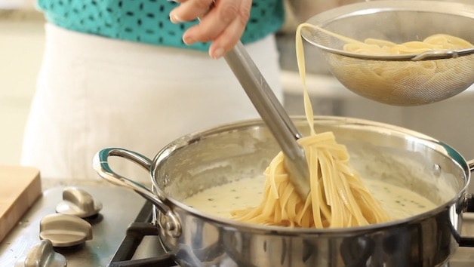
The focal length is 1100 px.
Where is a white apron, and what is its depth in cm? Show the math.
Location: (127, 101)
Endpoints: (28, 119), (277, 72)
Size in the image = √((277 − 28)² + (119 − 72)²) = 253 px
Real size ≈ 32.1 cm
Distance from the camera = focal length × real size / size in the image = 1100 × 32.1 / 253 = 139.6 cm
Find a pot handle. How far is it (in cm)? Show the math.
Location: (137, 187)
Endpoints: (102, 149), (180, 234)
Size in the image = √((180 − 102)² + (234 − 149)²) = 115 px
Real size ≈ 10.6 cm
Distance from the camera = focal length × real size / size in the image = 1100 × 10.6 / 115 = 101.4 cm
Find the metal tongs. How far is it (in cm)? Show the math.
Location: (272, 117)
Endpoints: (235, 46), (309, 192)
Size in the image = √((309 − 235)² + (192 − 46)²) = 164 px
Real size ≈ 15.7 cm
Distance from the camera = focal length × real size / size in the image = 1100 × 15.7 / 164 = 105.3 cm
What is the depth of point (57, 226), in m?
1.106
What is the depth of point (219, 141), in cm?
121.3
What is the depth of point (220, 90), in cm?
140.0
